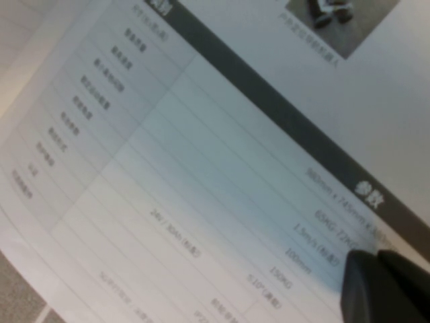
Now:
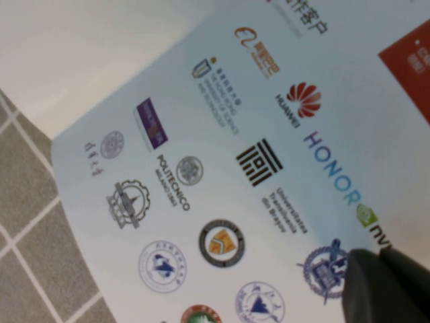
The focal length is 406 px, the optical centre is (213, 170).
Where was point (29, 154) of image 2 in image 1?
out of view
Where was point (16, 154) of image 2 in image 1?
out of view
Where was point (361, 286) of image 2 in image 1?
on the gripper
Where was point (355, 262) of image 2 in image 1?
on the gripper
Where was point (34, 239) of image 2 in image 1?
out of view
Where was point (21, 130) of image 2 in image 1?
out of view
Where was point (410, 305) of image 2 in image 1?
on the gripper
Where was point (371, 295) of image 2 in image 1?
on the gripper
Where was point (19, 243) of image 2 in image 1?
out of view
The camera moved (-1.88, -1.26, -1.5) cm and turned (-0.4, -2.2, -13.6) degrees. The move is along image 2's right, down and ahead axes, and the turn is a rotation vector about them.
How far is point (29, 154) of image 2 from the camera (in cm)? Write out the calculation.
Match in image 1: out of view, so can't triangulate
Estimated depth ≈ 19.9 cm
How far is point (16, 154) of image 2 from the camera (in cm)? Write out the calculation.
Match in image 1: out of view, so can't triangulate
Estimated depth ≈ 20.1 cm
